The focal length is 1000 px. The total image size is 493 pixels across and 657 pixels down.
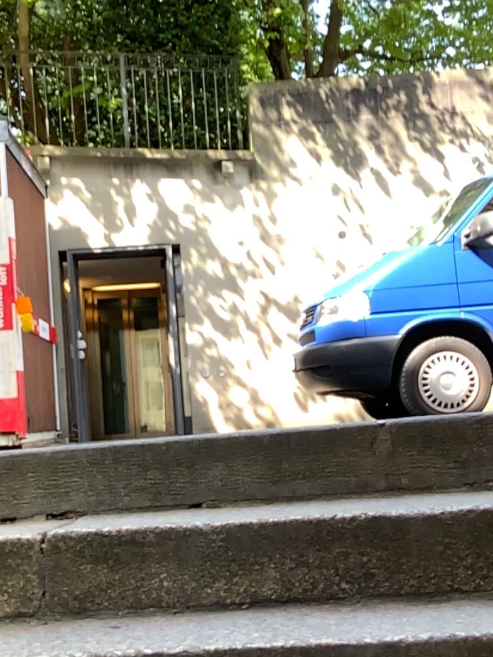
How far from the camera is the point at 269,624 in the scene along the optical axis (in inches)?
67.1

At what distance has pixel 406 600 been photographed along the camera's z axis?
1837 mm

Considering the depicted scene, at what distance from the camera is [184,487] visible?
2.23 m

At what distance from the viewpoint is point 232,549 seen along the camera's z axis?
1.90 m

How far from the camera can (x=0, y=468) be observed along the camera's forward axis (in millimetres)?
2295

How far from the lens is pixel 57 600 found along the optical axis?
1910mm

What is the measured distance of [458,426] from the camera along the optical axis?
221 centimetres

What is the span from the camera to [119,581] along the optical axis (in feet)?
6.26

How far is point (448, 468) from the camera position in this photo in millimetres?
2173
